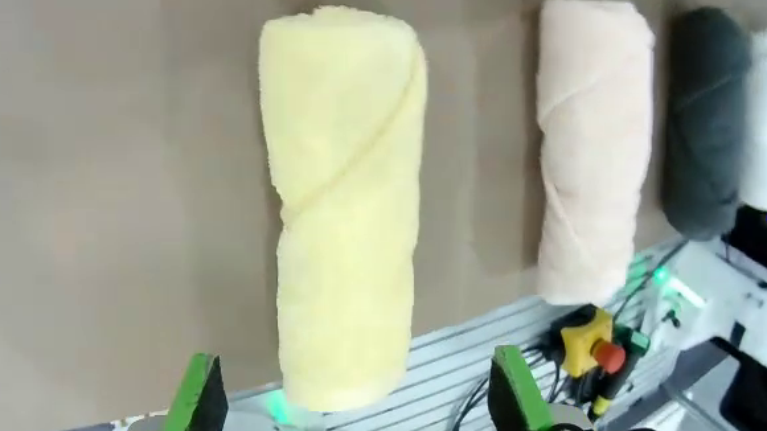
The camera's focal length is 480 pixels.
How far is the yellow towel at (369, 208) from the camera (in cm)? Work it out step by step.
True size ≈ 6.8 cm
Endpoints: (281, 208), (418, 208)
Size in the image = 418 - 281 = 137 px
Depth = focal length · true size / size in the image = 480 · 6.8 / 137 = 23.8 cm
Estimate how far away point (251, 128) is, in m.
0.257
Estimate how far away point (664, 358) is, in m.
0.841
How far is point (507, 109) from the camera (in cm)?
30.9
